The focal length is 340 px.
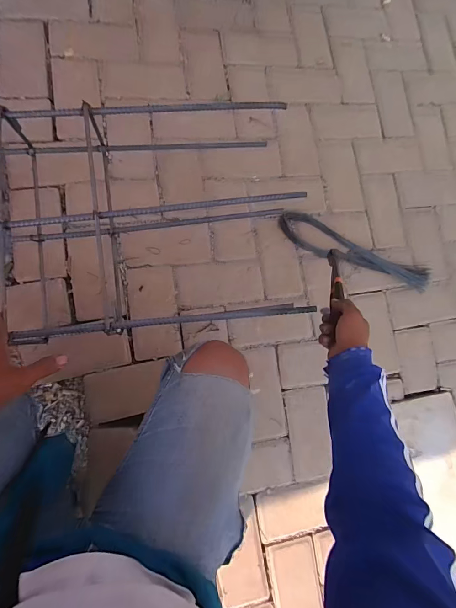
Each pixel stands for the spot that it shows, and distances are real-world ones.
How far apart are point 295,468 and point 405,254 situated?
62.3 centimetres

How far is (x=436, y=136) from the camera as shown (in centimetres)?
98.5

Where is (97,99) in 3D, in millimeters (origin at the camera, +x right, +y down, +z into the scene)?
(-318, -496, 818)

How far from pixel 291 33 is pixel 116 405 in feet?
3.55

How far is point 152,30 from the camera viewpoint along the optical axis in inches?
34.42

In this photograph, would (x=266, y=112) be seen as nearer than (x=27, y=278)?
No

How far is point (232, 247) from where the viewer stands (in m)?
0.83

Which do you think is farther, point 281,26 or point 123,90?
point 281,26

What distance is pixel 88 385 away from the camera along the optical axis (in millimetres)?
727

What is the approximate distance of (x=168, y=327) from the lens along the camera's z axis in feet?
2.50

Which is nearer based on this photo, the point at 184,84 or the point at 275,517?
the point at 275,517

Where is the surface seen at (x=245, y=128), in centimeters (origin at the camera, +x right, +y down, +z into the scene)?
(4.6, -45.6, 87.4)

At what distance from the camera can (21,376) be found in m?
0.40

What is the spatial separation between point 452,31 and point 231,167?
0.85 meters

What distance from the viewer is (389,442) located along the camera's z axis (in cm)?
41.0

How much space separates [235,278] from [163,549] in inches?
21.74

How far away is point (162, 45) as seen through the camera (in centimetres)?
87.5

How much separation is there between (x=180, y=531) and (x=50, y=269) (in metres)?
0.58

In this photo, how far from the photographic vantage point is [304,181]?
0.89 metres

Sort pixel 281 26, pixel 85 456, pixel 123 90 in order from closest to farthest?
pixel 85 456
pixel 123 90
pixel 281 26

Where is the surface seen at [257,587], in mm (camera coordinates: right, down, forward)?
(63, 607, 720)

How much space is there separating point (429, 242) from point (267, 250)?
1.555 ft

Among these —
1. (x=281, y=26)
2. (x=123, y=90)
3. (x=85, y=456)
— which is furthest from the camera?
(x=281, y=26)
